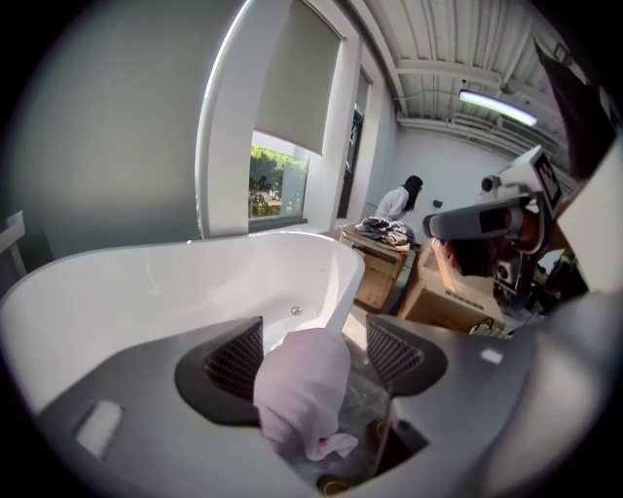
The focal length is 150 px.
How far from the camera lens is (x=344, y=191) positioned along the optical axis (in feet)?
6.48

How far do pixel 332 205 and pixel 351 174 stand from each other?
92.3 centimetres

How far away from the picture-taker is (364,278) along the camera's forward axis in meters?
0.97

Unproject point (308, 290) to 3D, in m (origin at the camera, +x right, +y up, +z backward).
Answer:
(-0.039, -0.263, -0.878)

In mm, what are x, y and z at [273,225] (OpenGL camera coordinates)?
(-341, 186, -1175)

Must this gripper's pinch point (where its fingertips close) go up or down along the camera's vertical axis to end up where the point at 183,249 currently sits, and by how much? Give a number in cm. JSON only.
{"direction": "up", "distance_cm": 4.6}

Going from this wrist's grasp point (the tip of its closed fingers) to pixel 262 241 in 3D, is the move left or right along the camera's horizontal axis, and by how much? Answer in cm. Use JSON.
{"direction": "left", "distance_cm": 28.7}

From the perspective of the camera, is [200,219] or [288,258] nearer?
[200,219]

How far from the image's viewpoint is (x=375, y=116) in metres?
1.45

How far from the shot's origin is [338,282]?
74.8cm

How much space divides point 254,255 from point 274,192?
2.227ft

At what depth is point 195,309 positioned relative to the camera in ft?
1.70

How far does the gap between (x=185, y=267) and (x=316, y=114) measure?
1365 millimetres

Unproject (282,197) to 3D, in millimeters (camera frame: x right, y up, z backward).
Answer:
(-285, 450, -1268)

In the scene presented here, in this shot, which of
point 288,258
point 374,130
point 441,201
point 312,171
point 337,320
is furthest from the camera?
point 441,201

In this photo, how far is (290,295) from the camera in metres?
0.89

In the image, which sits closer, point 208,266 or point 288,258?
point 208,266

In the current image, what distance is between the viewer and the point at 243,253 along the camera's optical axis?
68.3 cm

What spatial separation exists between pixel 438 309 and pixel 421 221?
105.70 inches

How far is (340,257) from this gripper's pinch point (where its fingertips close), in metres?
0.69

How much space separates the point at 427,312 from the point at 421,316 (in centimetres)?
4.4

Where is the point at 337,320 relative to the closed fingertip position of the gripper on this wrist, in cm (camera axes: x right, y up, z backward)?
(4.2, -10.6, -18.8)

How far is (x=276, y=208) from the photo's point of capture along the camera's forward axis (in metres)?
1.26

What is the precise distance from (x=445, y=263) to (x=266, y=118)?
4.758ft

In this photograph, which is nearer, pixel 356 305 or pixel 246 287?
pixel 246 287

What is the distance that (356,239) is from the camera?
943 millimetres

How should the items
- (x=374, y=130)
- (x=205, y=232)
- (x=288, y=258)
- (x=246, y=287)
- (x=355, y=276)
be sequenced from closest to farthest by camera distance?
(x=355, y=276) < (x=205, y=232) < (x=246, y=287) < (x=288, y=258) < (x=374, y=130)
